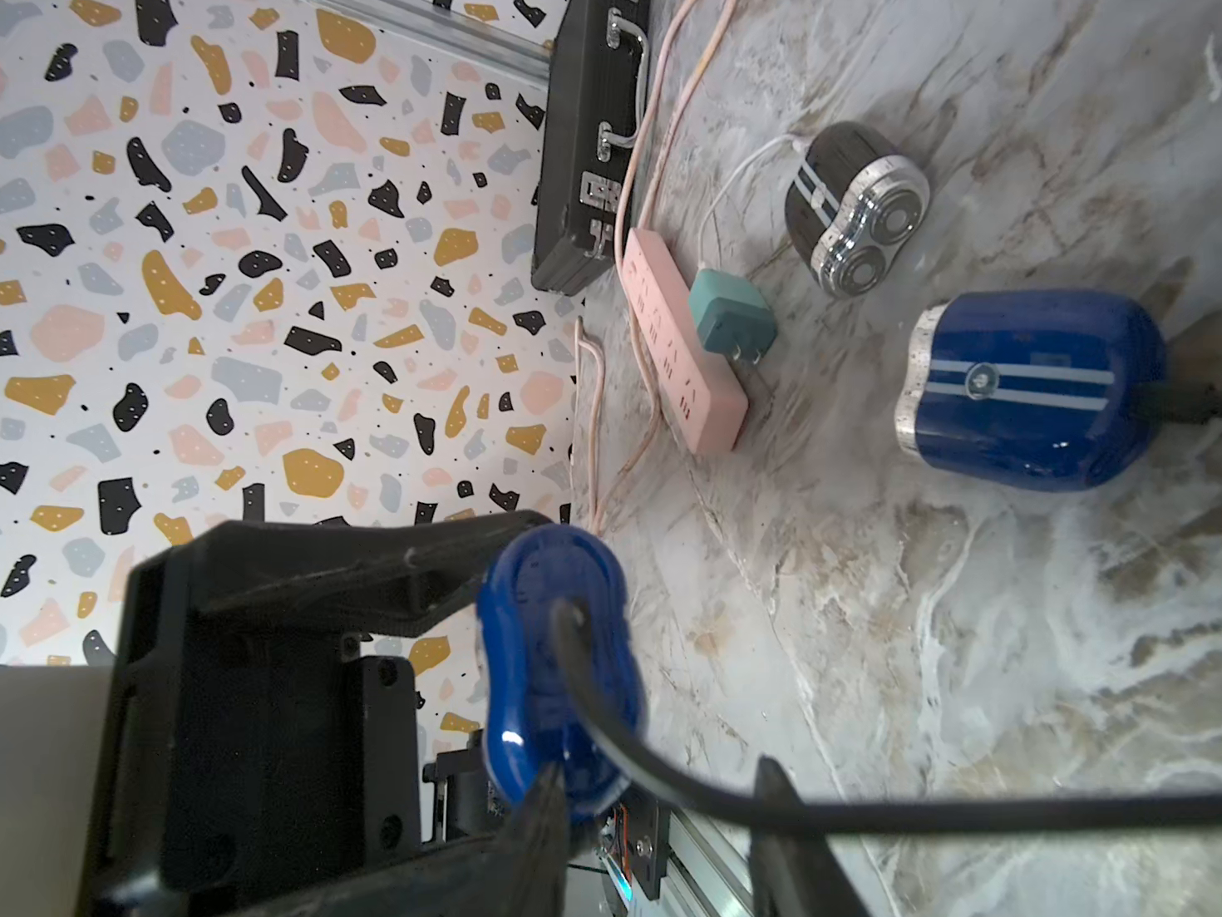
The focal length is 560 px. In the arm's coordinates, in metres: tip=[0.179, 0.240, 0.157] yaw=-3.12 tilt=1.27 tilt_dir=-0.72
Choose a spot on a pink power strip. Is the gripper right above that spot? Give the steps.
Pink power strip: pixel (701, 386)
Spot straight below the gripper: (1157, 731)
Error right in the picture: about -0.188 m
Error up in the picture: about 0.154 m
Picture right, in the arm's axes = (cos(yaw), sin(yaw)) = (cos(-3.12), sin(-3.12)) = (-1.000, -0.022)
Picture up, in the arm's axes = (-sin(yaw), cos(yaw)) = (0.022, -1.000)
Move = error right * picture right + error up * picture up = -0.188 * (-1.000, -0.022) + 0.154 * (0.022, -1.000) = (0.191, -0.150) m
Goal = tip + move = (0.179, 0.240) + (0.191, -0.150) = (0.370, 0.090) m
Distance to move = sqrt(0.191^2 + (-0.150)^2) = 0.243 m
Lined up (within 0.02 m)? 0.243 >= 0.02, so no
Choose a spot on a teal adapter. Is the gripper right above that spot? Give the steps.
Teal adapter: pixel (734, 320)
Spot straight below the gripper: (1157, 731)
Error right in the picture: about -0.150 m
Error up in the picture: about 0.177 m
Picture right, in the arm's axes = (cos(yaw), sin(yaw)) = (cos(-3.12), sin(-3.12)) = (-1.000, -0.022)
Picture up, in the arm's axes = (-sin(yaw), cos(yaw)) = (0.022, -1.000)
Move = error right * picture right + error up * picture up = -0.150 * (-1.000, -0.022) + 0.177 * (0.022, -1.000) = (0.154, -0.174) m
Goal = tip + move = (0.179, 0.240) + (0.154, -0.174) = (0.333, 0.066) m
Distance to move = sqrt(0.154^2 + (-0.174)^2) = 0.232 m
Lined up (within 0.02 m)? 0.232 >= 0.02, so no
